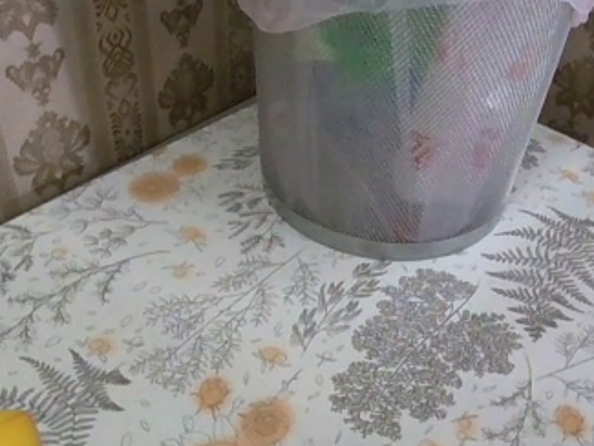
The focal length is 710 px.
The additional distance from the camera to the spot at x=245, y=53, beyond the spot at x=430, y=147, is 247 millimetres.
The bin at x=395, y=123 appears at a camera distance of 458 millimetres.
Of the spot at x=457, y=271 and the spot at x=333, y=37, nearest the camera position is the spot at x=333, y=37.
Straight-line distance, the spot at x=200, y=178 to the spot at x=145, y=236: 83 millimetres.
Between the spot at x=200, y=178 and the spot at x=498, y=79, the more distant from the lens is the spot at x=200, y=178.
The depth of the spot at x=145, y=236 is 553 millimetres.
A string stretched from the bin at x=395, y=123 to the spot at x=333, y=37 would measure 70 millimetres.
